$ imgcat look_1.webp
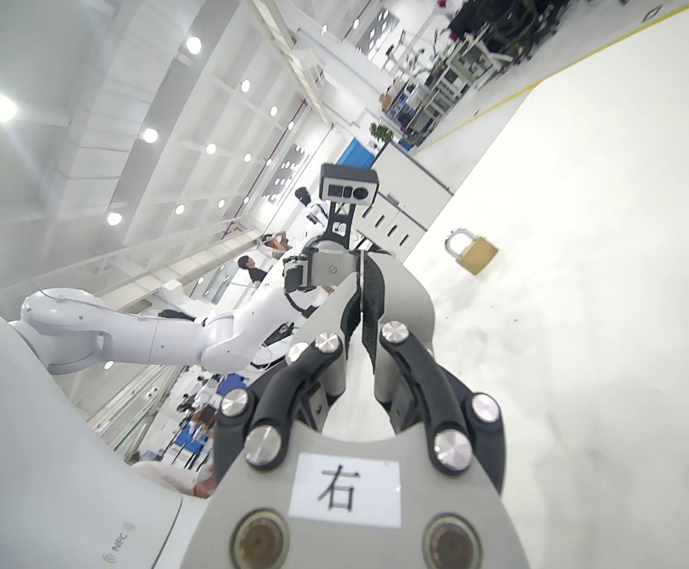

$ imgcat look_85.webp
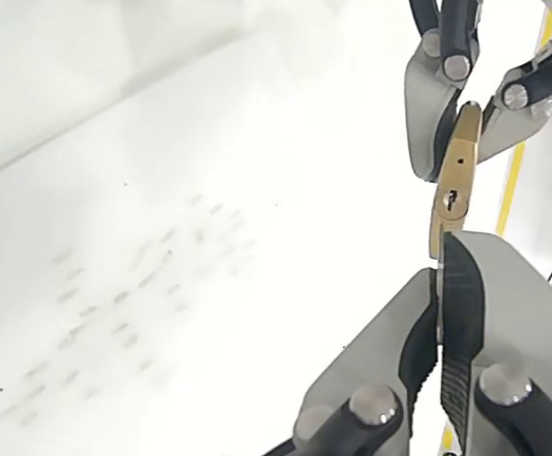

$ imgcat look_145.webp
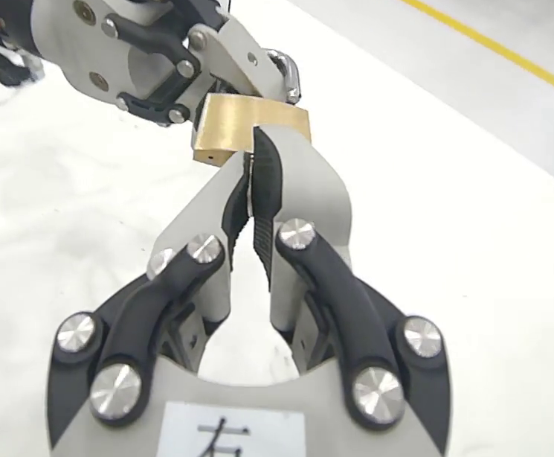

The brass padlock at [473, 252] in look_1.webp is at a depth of 0.32 m.
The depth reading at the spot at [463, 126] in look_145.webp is 0.44 m.
